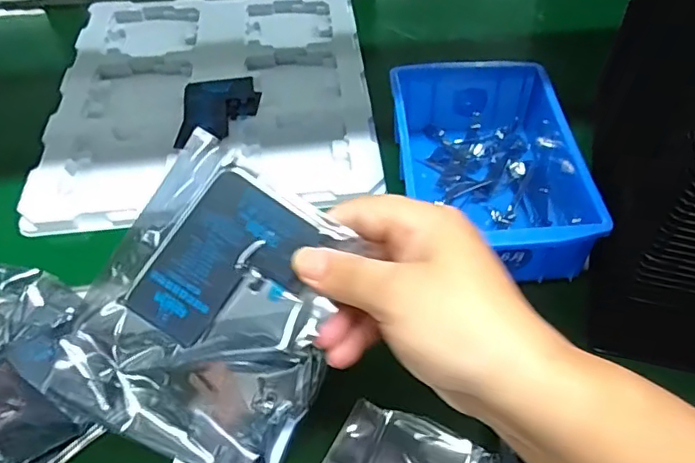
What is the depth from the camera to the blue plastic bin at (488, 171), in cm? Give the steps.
Edges: (404, 190), (599, 192)
Physical size parallel to the image plane ≈ 15.2 cm
Apparent size = √((599 - 404)² + (192 - 190)²) = 195 px
Focal length ≈ 550 px
Depth = focal length × physical size / apparent size = 550 × 15.2 / 195 = 42.9 cm
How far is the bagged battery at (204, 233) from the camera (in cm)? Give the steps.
Edges: (255, 170), (125, 366)
Physical size parallel to the image plane ≈ 10.3 cm
Apparent size = √((255 - 125)² + (366 - 170)²) = 235 px
Depth = focal length × physical size / apparent size = 550 × 10.3 / 235 = 24.1 cm
